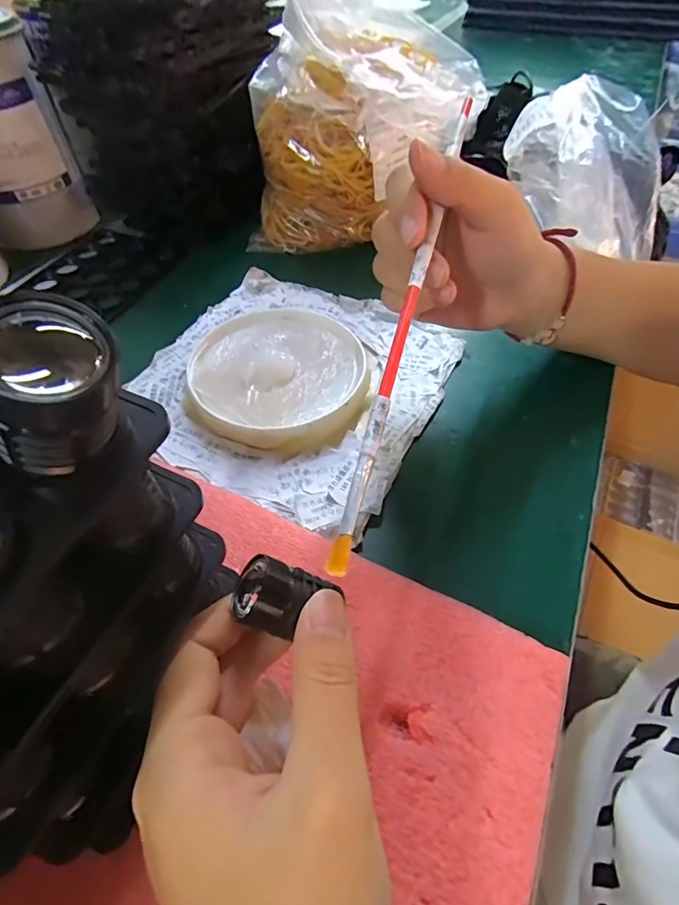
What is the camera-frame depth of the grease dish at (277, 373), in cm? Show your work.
Edge pixels: (186, 382), (370, 382)
Physical span across the view ≈ 12.7 cm
Span in pixels = 370 − 186 = 184 px
Focal length ≈ 450 px
Distance = focal length × physical span ÷ span in pixels = 450 × 12.7 ÷ 184 = 31.1 cm
